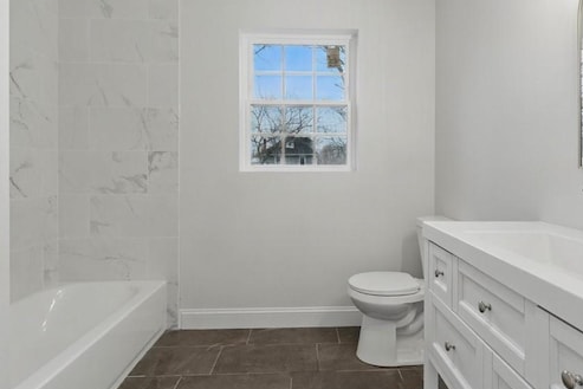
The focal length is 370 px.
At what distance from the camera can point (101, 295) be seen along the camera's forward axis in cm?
278

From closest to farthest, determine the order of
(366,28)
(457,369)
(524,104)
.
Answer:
(457,369)
(524,104)
(366,28)

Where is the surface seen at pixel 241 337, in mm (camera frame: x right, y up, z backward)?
(-334, -986, -2682)

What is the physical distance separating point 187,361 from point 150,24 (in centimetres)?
229

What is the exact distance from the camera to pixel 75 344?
6.05 ft

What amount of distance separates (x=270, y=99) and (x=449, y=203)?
1519mm

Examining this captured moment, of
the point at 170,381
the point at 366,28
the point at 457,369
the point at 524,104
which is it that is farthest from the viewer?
the point at 366,28

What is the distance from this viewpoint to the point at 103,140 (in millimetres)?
2786

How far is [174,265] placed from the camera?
111 inches

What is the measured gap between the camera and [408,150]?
2.73 m

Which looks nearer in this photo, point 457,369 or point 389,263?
point 457,369

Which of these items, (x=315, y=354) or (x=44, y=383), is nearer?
(x=44, y=383)

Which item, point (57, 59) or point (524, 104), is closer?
point (524, 104)

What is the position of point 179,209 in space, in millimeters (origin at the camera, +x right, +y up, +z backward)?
(-806, -106, -2808)

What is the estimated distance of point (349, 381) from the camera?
2077mm

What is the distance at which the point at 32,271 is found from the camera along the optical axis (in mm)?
2627

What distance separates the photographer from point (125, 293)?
273cm

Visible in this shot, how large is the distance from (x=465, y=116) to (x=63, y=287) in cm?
291

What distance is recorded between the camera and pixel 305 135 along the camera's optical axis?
2.87 metres

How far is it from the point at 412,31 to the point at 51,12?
2.55 metres

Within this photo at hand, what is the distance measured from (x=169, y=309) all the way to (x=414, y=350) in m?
1.72

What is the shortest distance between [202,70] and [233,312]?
1781mm

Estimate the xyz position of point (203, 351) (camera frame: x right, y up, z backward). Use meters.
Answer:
(-0.55, -1.00, -2.50)
